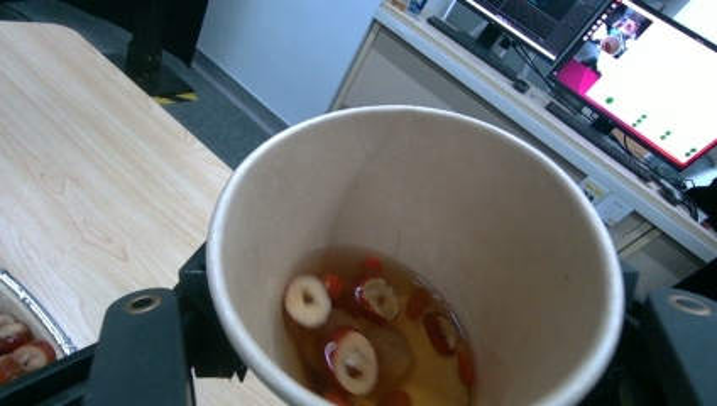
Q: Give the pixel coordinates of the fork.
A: fork not visible
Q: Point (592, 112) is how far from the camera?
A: 145.5 cm
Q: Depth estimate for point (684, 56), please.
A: 124.3 cm
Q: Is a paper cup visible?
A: yep
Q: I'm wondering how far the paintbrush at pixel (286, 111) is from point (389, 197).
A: paintbrush not visible
